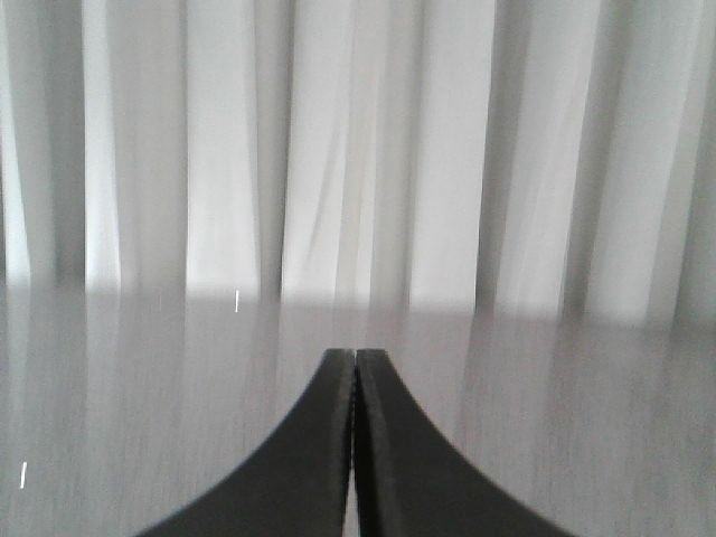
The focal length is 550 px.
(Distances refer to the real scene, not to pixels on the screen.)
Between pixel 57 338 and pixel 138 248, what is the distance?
0.734 ft

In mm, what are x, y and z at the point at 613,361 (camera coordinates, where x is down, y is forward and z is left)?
(118, 617, -288)

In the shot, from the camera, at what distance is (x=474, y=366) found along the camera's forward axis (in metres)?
0.567

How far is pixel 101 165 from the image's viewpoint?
72.2 cm

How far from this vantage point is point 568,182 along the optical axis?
0.744 metres

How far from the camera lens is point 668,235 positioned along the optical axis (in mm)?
765

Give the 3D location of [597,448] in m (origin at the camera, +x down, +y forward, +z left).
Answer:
(0.147, 0.425, -0.186)

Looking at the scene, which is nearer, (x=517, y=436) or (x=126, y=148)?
(x=517, y=436)

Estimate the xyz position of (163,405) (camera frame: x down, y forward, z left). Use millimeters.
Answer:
(119, 438, 151)

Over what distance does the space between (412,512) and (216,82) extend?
71.6 cm

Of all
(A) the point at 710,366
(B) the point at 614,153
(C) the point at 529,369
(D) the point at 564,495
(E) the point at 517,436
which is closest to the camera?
(D) the point at 564,495

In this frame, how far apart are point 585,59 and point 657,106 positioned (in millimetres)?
113

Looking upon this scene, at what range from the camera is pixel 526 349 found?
63.2 centimetres

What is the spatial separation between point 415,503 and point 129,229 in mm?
754

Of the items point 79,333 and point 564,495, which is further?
point 79,333

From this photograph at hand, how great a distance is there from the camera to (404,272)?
78.6cm

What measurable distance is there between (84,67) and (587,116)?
655 millimetres

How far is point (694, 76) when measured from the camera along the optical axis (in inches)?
27.77

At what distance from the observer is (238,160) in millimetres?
727

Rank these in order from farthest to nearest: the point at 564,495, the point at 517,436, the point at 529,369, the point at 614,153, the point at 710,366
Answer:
the point at 614,153, the point at 710,366, the point at 529,369, the point at 517,436, the point at 564,495

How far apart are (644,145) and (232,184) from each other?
0.546m

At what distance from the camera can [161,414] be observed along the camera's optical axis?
1.393 ft
